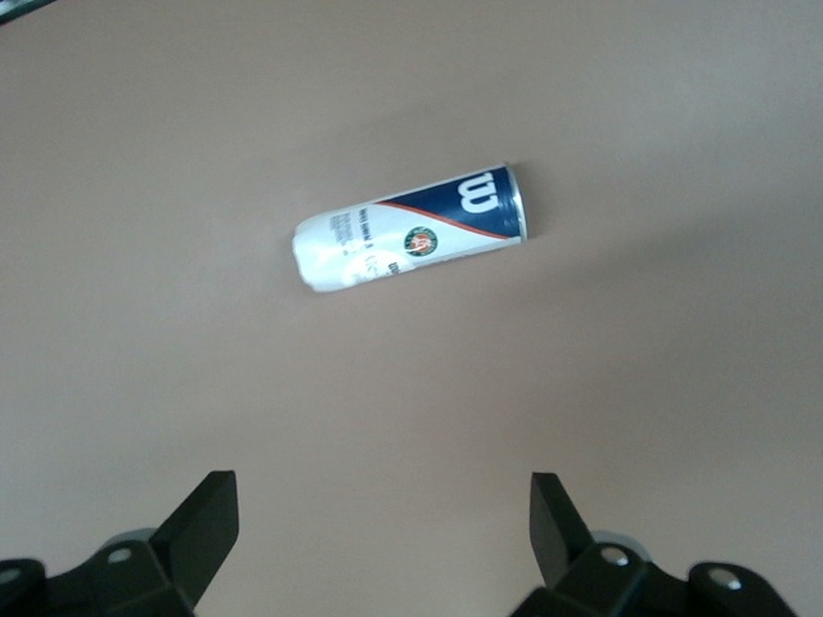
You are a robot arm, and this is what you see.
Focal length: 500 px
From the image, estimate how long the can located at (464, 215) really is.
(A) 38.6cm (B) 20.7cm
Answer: B
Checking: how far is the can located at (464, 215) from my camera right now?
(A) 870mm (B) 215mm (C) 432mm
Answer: C
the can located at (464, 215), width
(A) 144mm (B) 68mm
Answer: B
